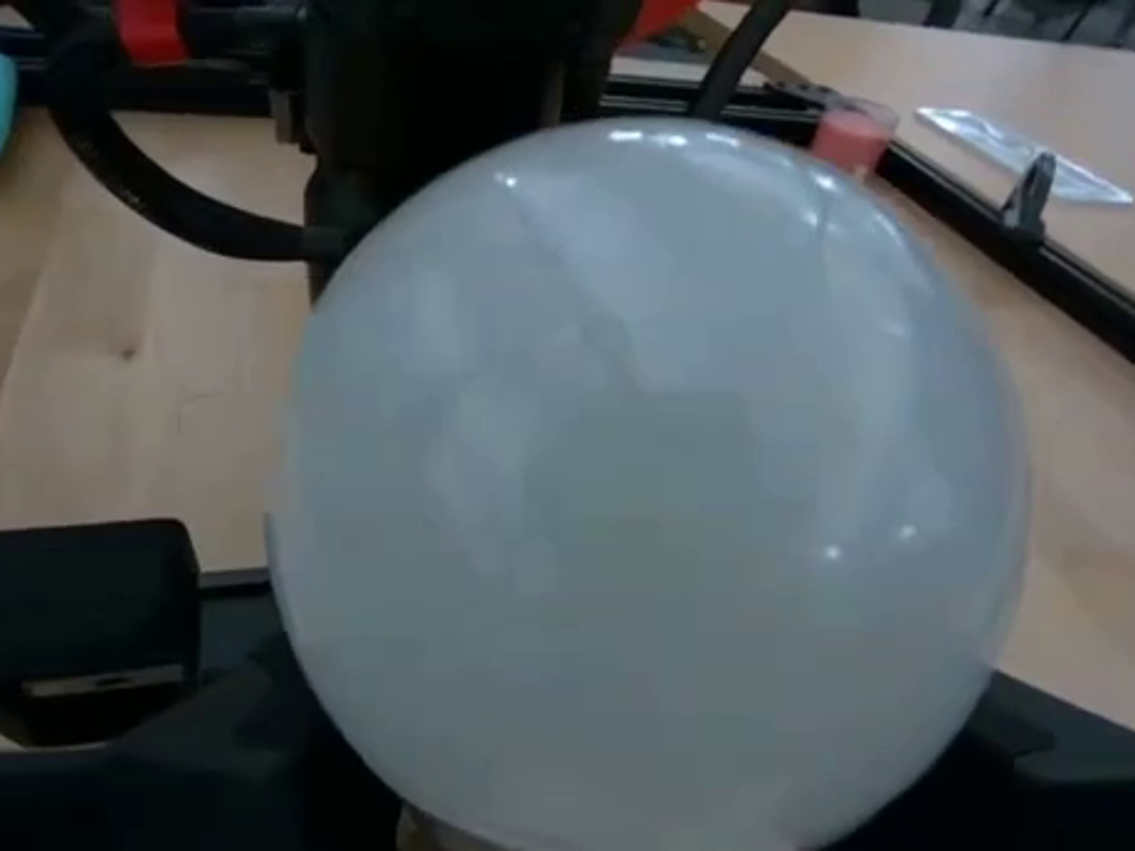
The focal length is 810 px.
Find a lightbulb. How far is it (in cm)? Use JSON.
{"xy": [650, 497], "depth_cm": 5.6}
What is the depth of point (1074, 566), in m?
0.282
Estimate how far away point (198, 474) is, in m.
0.254
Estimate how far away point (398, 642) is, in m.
0.061
